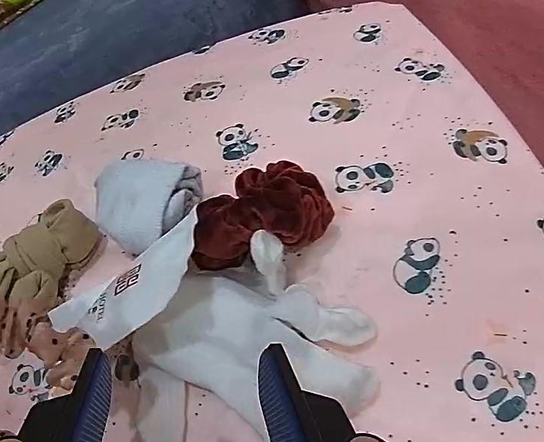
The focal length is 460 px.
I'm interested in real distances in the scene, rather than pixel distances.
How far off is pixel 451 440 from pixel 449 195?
0.416 feet

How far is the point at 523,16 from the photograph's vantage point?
33.0 cm

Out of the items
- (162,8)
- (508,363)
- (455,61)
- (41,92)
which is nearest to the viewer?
(508,363)

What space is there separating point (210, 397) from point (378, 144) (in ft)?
0.571

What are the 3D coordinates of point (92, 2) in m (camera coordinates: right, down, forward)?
(-0.283, -0.374, 0.672)

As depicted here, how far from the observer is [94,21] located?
1.969 ft

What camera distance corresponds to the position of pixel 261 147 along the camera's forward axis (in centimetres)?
29.9

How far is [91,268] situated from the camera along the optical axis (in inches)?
10.72

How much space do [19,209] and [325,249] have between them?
0.252m

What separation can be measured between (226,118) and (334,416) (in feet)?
0.871

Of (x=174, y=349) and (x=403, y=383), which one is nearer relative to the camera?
(x=403, y=383)

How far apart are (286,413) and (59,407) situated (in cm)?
5.0

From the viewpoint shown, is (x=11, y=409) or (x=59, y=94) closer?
(x=11, y=409)

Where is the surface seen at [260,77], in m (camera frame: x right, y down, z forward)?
(-0.006, -0.112, 0.350)

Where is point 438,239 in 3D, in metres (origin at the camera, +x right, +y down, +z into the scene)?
(0.085, 0.008, 0.224)

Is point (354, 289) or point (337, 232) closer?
point (354, 289)

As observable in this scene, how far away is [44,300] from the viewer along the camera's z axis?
0.242m

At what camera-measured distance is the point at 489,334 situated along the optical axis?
187 mm

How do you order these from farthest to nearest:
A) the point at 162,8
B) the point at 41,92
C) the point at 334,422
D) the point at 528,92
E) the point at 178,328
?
the point at 162,8 → the point at 41,92 → the point at 528,92 → the point at 178,328 → the point at 334,422

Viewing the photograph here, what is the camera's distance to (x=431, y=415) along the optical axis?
172mm

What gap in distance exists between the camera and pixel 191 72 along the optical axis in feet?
1.275

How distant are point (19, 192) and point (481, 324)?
357mm

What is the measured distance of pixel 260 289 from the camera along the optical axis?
8.27 inches
